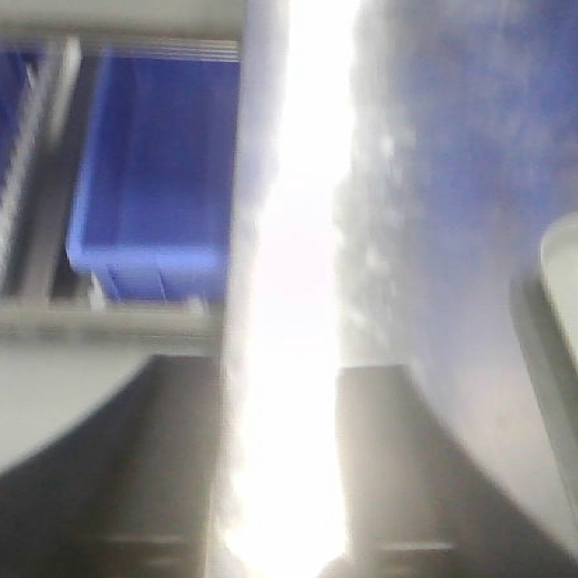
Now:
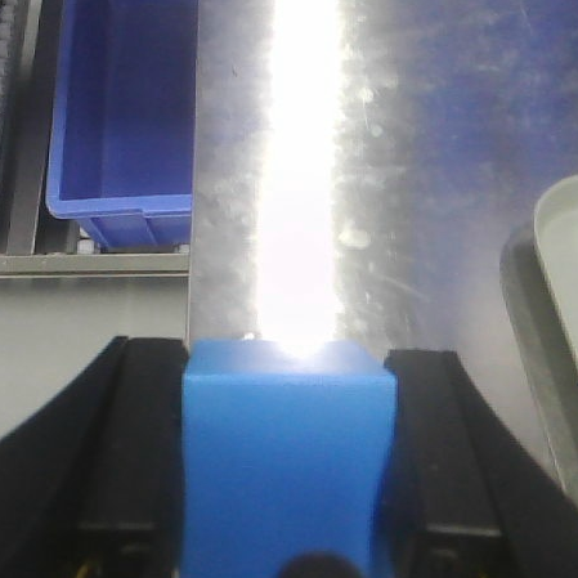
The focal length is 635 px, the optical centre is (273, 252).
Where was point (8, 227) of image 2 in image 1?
[22, 279]
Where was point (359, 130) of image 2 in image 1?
[382, 175]
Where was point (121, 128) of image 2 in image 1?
[140, 190]
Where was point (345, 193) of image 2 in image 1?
[368, 225]
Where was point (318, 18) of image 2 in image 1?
[346, 80]
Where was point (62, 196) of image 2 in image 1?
[83, 241]
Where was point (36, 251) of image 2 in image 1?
[48, 301]
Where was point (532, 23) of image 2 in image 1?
[534, 95]
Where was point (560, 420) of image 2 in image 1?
[564, 433]
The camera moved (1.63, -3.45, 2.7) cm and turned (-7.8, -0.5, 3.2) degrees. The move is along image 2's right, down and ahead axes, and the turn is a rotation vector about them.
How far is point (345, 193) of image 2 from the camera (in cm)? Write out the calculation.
In image 1: (368, 225)
Lens distortion: small
With the camera's turn undone = (368, 225) rotated by (7.8, 0.5, -3.2) degrees = (371, 132)
Disparity in y = 132 - 193 = -61 px
Pixels from centre = 132 - 252 = -120 px
Depth = (focal length · move down - pixels from centre · move ahead) / disparity = (635 · (-3.45) - (-120) · 2.7) / (-61) = (-2190.75 - (-324)) / (-61) = -1866.75 / (-61) = 30.6 cm
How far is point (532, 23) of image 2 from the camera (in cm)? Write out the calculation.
In image 1: (534, 95)
Lens distortion: small
With the camera's turn undone = (534, 95) rotated by (7.8, 0.5, -3.2) degrees = (541, -17)
Disparity in y = -17 - 23 = -40 px
Pixels from centre = -17 - 252 = -269 px
Depth = (focal length · move down - pixels from centre · move ahead) / disparity = (635 · (-3.45) - (-269) · 2.7) / (-40) = (-2190.75 - (-726.3)) / (-40) = -1464.45 / (-40) = 36.6 cm
